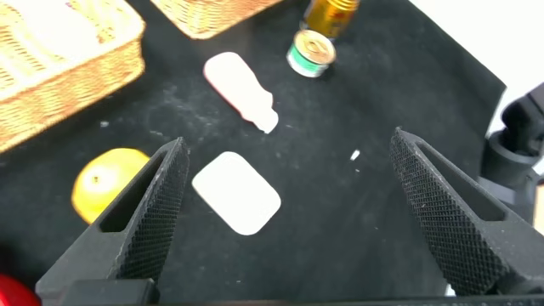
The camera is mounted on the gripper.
point column 53, row 201 camera range	25.0 cm.
nearest pick (point column 110, row 180, point column 207, row 142)	Point column 110, row 180.
point column 383, row 231/point column 123, row 259 closer to camera	Point column 123, row 259.
extra camera distance point column 419, row 106 compared to point column 161, row 112	17.0 cm.
distance from point column 207, row 142 to point column 419, row 106	39.0 cm.
